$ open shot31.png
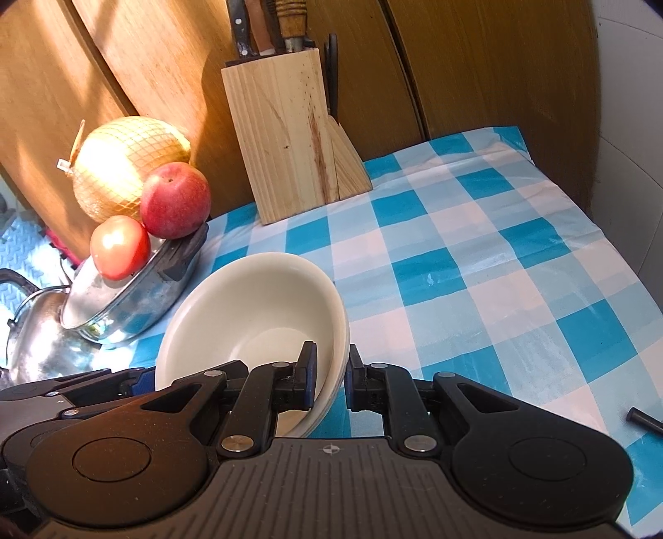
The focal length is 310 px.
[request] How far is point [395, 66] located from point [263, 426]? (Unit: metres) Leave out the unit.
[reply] 0.435
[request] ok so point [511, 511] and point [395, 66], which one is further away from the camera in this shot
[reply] point [395, 66]
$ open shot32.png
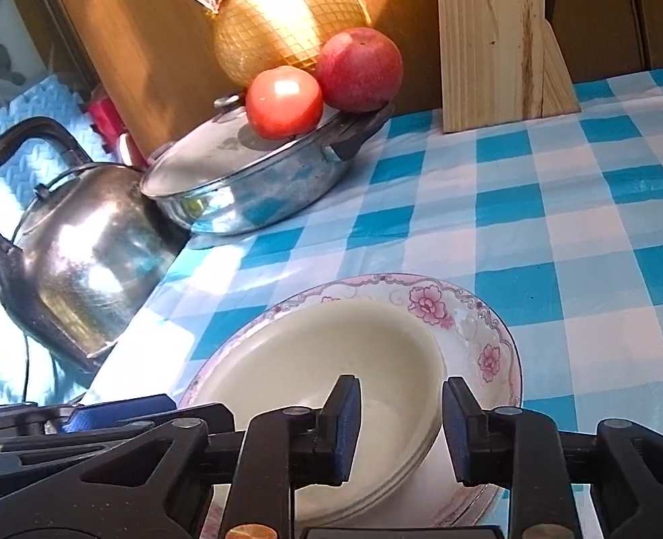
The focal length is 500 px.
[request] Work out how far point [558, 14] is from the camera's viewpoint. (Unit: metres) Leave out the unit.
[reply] 0.488
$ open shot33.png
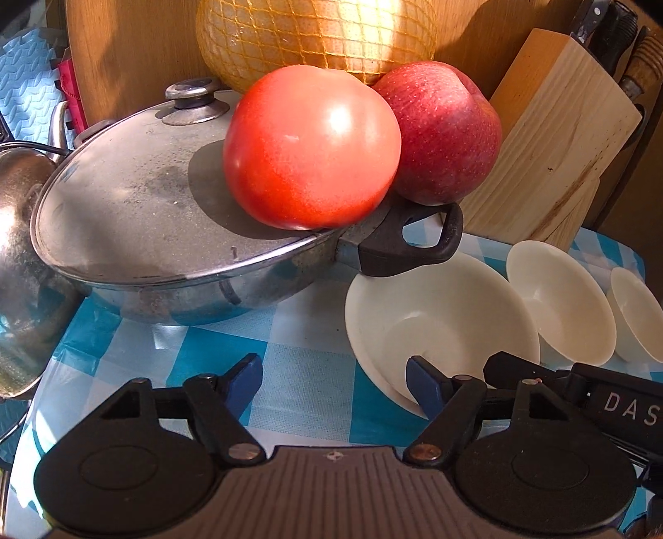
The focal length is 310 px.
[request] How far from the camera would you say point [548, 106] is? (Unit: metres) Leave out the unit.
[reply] 0.167
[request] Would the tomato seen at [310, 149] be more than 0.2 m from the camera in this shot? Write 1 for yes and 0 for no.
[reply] 0
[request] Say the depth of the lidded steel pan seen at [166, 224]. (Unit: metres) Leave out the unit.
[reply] 0.119
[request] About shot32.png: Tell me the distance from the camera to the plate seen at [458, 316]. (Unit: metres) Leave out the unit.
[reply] 0.250
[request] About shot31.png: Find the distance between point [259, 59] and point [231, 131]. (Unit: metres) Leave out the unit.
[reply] 0.142
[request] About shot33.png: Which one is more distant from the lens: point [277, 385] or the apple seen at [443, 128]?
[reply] point [277, 385]
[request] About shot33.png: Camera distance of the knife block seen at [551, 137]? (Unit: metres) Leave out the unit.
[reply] 0.186
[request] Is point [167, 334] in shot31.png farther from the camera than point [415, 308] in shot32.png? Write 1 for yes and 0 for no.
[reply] 0
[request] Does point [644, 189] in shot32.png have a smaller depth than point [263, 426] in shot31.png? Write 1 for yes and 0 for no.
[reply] 0
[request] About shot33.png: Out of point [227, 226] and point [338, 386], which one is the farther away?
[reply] point [338, 386]
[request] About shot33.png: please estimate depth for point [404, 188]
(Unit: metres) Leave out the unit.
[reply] 0.148
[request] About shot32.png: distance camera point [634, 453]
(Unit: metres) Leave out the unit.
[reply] 0.068
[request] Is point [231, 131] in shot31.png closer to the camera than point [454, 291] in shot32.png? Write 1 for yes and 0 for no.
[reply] 0
